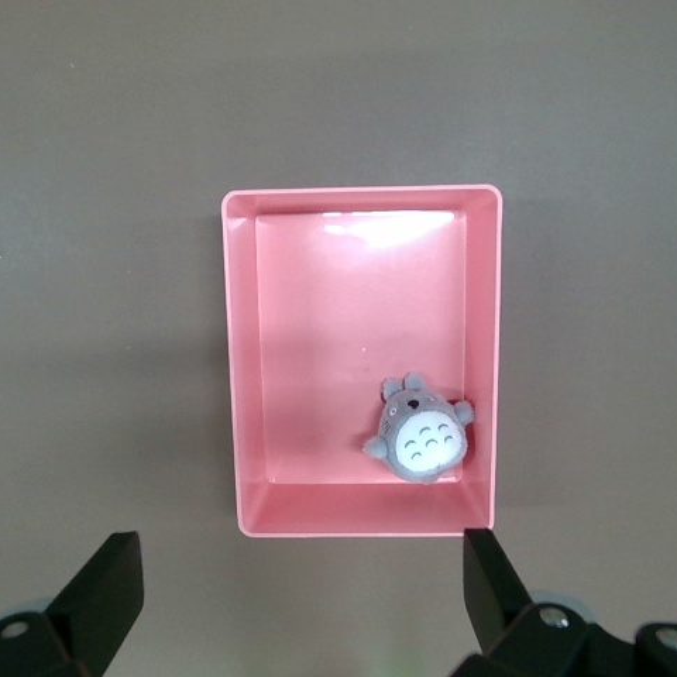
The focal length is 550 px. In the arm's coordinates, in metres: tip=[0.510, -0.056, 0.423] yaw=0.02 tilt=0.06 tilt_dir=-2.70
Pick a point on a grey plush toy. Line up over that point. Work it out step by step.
Grey plush toy: pixel (422, 440)
Going straight down, the gripper lands at: (347, 340)
Gap right in the image ~ 0.073 m
Gap up in the image ~ -0.088 m
Image right, in the arm's axes = (cos(yaw), sin(yaw)) = (cos(0.02), sin(0.02)) = (1.000, 0.020)
Image up, in the arm's axes = (-sin(yaw), cos(yaw)) = (-0.020, 1.000)
Move = gap right * image right + gap up * image up = 0.073 * (1.000, 0.020) + (-0.088) * (-0.020, 1.000) = (0.075, -0.087) m
Target = tip + move = (0.510, -0.056) + (0.075, -0.087) = (0.585, -0.143) m
Length of the move = sqrt(0.075**2 + (-0.087)**2) = 0.115 m
Already lined up (within 0.02 m)? 0.115 >= 0.02, so no
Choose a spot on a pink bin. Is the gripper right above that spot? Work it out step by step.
Pink bin: pixel (358, 288)
Going straight down, the gripper lands at: (347, 340)
Gap right in the image ~ 0.012 m
Gap up in the image ~ 0.056 m
Image right, in the arm's axes = (cos(yaw), sin(yaw)) = (cos(0.02), sin(0.02)) = (1.000, 0.020)
Image up, in the arm's axes = (-sin(yaw), cos(yaw)) = (-0.020, 1.000)
Move = gap right * image right + gap up * image up = 0.012 * (1.000, 0.020) + 0.056 * (-0.020, 1.000) = (0.011, 0.056) m
Target = tip + move = (0.510, -0.056) + (0.011, 0.056) = (0.521, 0.000) m
Length of the move = sqrt(0.011**2 + 0.056**2) = 0.057 m
Lined up (within 0.02 m)? 0.057 >= 0.02, so no
